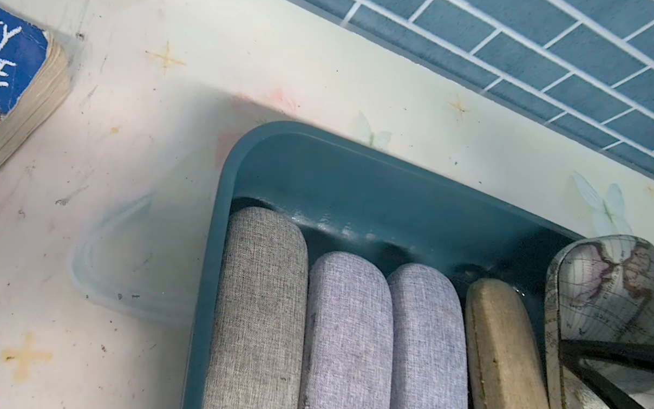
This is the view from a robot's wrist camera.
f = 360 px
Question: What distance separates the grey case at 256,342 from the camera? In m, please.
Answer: 0.192 m

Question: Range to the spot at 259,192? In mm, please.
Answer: 254 mm

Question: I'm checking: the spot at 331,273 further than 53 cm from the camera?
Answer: No

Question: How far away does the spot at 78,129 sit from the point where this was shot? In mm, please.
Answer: 213 mm

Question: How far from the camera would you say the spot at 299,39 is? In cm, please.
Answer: 35.8 cm

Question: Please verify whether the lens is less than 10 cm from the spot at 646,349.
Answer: No

